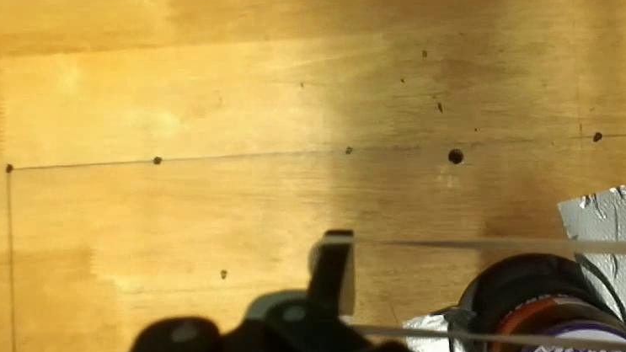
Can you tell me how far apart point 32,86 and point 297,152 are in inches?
7.43

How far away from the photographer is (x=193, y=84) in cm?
42.9

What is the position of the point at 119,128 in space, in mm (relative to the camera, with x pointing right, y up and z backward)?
(-128, 32, -438)

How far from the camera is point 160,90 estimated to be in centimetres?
43.4

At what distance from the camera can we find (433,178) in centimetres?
39.4

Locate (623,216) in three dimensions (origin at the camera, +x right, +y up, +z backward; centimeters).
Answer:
(19.5, -2.6, -36.8)

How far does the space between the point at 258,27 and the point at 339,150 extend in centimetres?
10.0

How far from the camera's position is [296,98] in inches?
16.32

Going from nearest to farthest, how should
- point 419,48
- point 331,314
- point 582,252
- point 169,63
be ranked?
point 331,314 → point 582,252 → point 419,48 → point 169,63

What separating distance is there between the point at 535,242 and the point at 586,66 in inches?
4.69

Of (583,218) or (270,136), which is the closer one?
(583,218)

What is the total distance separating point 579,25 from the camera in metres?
0.379

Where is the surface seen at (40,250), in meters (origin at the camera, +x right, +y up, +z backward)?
(-0.179, -0.049, -0.444)

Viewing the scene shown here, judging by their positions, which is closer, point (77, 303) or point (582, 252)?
point (582, 252)

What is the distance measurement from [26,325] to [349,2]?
0.302 meters

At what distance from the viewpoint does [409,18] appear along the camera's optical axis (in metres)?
0.402

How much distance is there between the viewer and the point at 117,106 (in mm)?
439

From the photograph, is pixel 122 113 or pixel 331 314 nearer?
pixel 331 314

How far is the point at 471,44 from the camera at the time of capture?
0.393 meters

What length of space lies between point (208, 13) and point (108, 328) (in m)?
0.219

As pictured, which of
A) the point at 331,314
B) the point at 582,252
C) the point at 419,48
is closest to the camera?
the point at 331,314

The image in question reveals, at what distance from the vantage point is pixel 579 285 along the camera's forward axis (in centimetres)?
33.8
